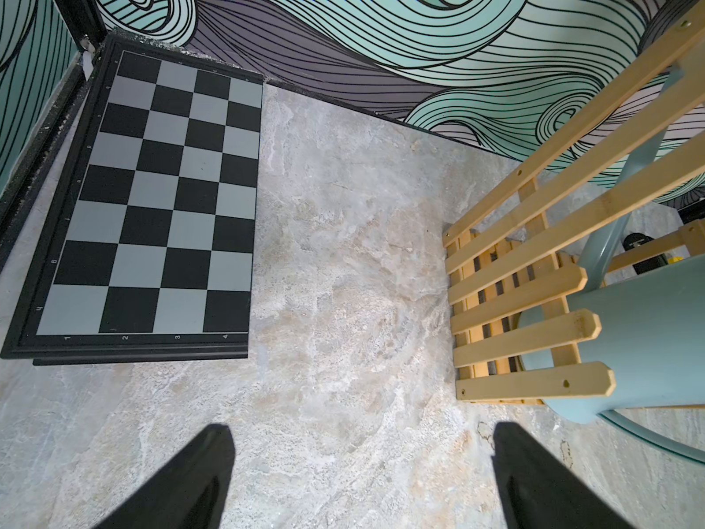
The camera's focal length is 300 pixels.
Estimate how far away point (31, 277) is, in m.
0.22
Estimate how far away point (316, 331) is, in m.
0.32
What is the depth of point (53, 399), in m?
0.23
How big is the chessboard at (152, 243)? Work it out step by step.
True span ≈ 31.5 cm
Endpoints: (122, 361), (199, 59)
Span in pixels = √((199 - 122)² + (361 - 59)²) = 312 px
